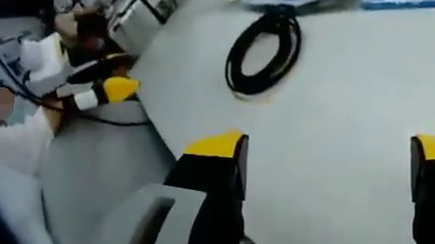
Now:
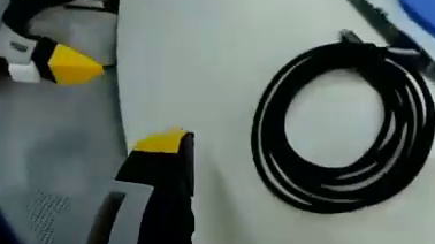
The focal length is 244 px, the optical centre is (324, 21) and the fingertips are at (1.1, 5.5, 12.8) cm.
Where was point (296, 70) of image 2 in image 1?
[239, 42]
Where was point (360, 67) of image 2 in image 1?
[266, 27]
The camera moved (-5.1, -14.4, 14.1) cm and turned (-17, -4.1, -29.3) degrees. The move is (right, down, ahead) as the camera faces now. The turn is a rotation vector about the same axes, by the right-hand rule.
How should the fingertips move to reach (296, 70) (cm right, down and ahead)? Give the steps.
In image 1: (239, 42)
Lens distortion: small
Without the rotation = (239, 42) rotated by (17, 4.1, 29.3) degrees = (273, -69)
Shift in y = -69 − 70 = -139 px
Pixels from centre = -69 − 21 = -90 px
Depth = (focal length × move down − pixels from centre × move ahead) ÷ shift = (244 × (-14.4) − (-90) × 14.1) ÷ (-139) = (-3513.6 − (-1269)) ÷ (-139) = -2244.6 ÷ (-139) = 16.1 cm
Right of the camera = (x − centre x) × depth ÷ focal length = (296 − 324) × 16.1 ÷ 244 = -1.8 cm
Down from the camera = (y − centre y) × depth ÷ focal length = (70 − 21) × 16.1 ÷ 244 = 3.2 cm
Offset = (right, down, depth) − fingertips = (-1.8, 3.2, 16.1) − (1.1, 5.5, 12.8) = (-2.9, -2.3, 3.3) cm
Between the fingers? no
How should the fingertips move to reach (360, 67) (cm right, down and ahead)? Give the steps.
In image 1: (266, 27)
Lens distortion: small
Without the rotation = (266, 27) rotated by (17, 4.1, 29.3) degrees = (304, -70)
Shift in y = -70 − 67 = -137 px
Pixels from centre = -70 − 21 = -91 px
Depth = (focal length × move down − pixels from centre × move ahead) ÷ shift = (244 × (-14.4) − (-91) × 14.1) ÷ (-137) = (-3513.6 − (-1283.1)) ÷ (-137) = -2230.5 ÷ (-137) = 16.3 cm
Right of the camera = (x − centre x) × depth ÷ focal length = (360 − 324) × 16.3 ÷ 244 = 2.4 cm
Down from the camera = (y − centre y) × depth ÷ focal length = (67 − 21) × 16.3 ÷ 244 = 3.1 cm
Offset = (right, down, depth) − fingertips = (2.4, 3.1, 16.3) − (1.1, 5.5, 12.8) = (1.3, -2.4, 3.5) cm
Between the fingers? no
